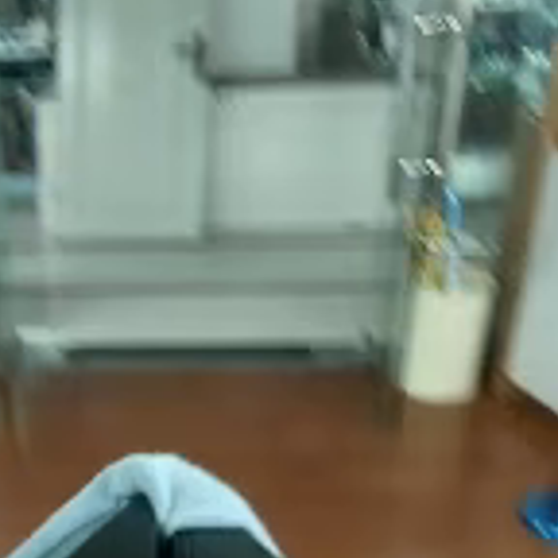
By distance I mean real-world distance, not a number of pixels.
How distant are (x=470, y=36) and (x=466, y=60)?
0.058 m

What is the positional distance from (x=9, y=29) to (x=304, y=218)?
37.73 inches

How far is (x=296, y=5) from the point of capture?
2.327 metres

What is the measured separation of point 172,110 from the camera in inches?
95.65

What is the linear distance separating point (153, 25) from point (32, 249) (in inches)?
33.10

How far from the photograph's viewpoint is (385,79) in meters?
2.410

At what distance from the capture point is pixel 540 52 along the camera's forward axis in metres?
2.391

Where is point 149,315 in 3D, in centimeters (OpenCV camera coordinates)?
(-42.1, 11.9, 286.8)

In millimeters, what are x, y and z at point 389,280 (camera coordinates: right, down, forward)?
(334, 8, 2793)

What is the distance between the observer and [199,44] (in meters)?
2.352

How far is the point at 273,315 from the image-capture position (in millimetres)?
2859

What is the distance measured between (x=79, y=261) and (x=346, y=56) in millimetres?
1035

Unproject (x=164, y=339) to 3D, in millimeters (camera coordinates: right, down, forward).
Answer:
(-373, 196, 2891)

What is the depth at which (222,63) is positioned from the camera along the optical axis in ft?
7.795

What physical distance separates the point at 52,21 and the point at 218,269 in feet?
2.936

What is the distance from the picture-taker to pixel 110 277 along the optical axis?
9.217 feet

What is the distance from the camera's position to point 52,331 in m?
2.891

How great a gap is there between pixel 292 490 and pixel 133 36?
4.095 feet
